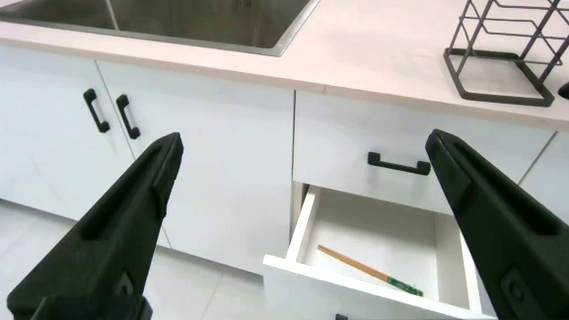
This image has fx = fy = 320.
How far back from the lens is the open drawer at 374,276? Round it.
27 in

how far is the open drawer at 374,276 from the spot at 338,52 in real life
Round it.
18 in

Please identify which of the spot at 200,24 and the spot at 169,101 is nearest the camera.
the spot at 169,101

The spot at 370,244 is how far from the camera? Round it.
29 in

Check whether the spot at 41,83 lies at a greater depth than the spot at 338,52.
yes

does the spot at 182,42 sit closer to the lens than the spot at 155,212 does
no

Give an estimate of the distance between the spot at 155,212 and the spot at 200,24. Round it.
38 in

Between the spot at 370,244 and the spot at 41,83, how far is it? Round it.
31 in

